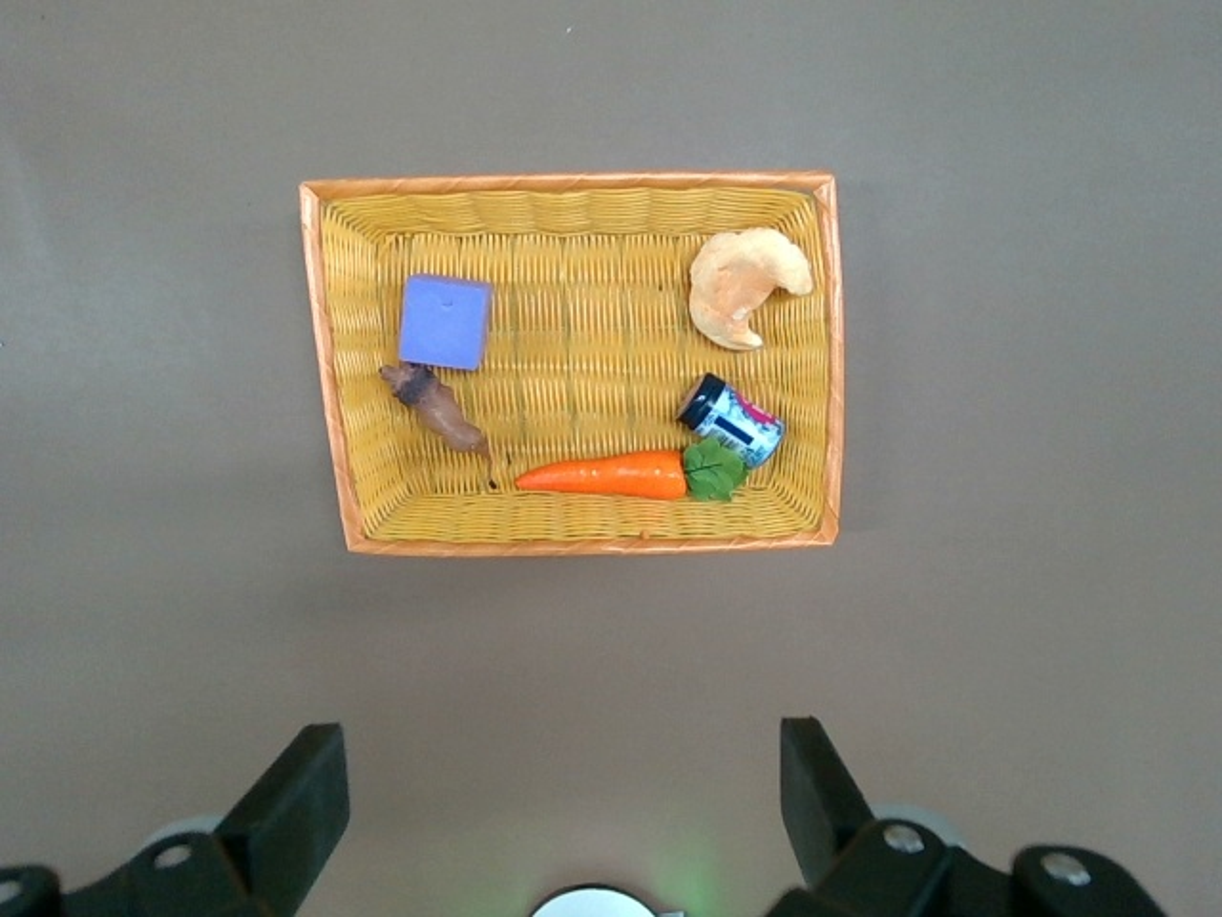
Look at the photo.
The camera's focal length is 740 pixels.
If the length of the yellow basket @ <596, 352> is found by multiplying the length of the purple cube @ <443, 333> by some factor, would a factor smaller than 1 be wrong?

Yes.

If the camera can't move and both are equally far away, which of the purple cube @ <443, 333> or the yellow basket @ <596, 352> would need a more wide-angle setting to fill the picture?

The yellow basket.

